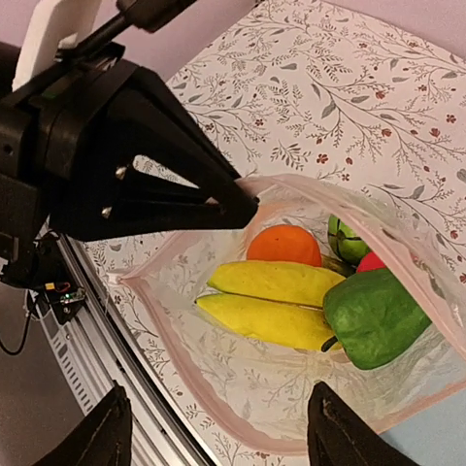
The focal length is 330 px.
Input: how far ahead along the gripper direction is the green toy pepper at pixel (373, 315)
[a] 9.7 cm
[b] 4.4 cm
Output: a
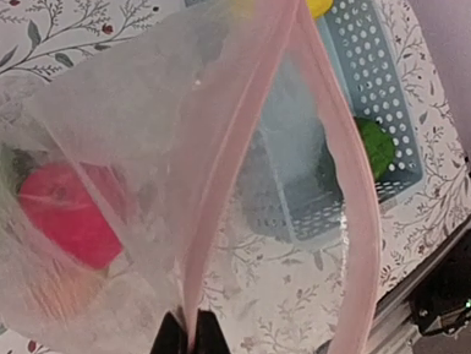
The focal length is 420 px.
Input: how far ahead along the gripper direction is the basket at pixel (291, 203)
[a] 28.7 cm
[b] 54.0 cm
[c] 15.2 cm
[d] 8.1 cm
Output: a
